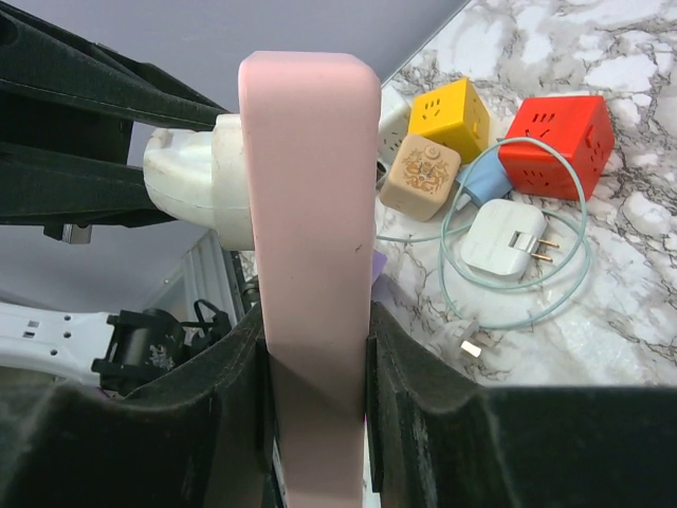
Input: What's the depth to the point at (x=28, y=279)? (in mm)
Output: 661 mm
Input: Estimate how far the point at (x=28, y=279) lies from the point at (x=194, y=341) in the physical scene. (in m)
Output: 0.354 m
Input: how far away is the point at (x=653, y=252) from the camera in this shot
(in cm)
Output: 28.6 cm
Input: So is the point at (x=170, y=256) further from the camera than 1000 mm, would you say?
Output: No
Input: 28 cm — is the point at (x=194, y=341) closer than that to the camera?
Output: No
